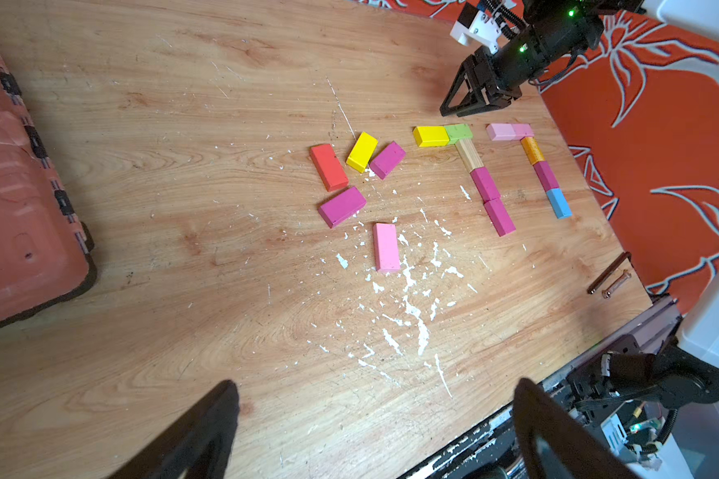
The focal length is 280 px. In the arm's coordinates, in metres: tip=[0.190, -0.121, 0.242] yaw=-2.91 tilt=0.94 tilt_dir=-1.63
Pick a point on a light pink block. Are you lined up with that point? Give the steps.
Light pink block: pixel (386, 247)
Going straight down, the gripper lands at: (295, 376)
Offset right in the image ~ 0.100 m
Offset up in the image ~ 0.145 m
Image right, in the arm's axes = (cos(yaw), sin(yaw)) = (cos(-2.91), sin(-2.91)) = (-0.973, -0.230)
Image up, in the arm's axes = (-sin(yaw), cos(yaw)) = (0.230, -0.973)
Move = offset right * image right + offset up * image up = 0.100 * (-0.973, -0.230) + 0.145 * (0.230, -0.973) = (-0.064, -0.164) m
Goal = tip + move = (0.190, -0.121) + (-0.064, -0.164) = (0.126, -0.285) m
Distance to move = sqrt((-0.064)**2 + (-0.164)**2) = 0.176 m
Lined up (within 0.02 m)? 0.176 >= 0.02, so no
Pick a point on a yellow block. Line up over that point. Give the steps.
Yellow block: pixel (429, 136)
Going straight down, the gripper lands at: (295, 376)
Offset right in the image ~ 0.180 m
Offset up in the image ~ 0.342 m
Image right, in the arm's axes = (cos(yaw), sin(yaw)) = (cos(-2.91), sin(-2.91)) = (-0.973, -0.230)
Image up, in the arm's axes = (-sin(yaw), cos(yaw)) = (0.230, -0.973)
Move = offset right * image right + offset up * image up = 0.180 * (-0.973, -0.230) + 0.342 * (0.230, -0.973) = (-0.096, -0.374) m
Goal = tip + move = (0.190, -0.121) + (-0.096, -0.374) = (0.094, -0.495) m
Distance to move = sqrt((-0.096)**2 + (-0.374)**2) = 0.386 m
Lined up to begin with (within 0.02 m)? 0.386 >= 0.02, so no
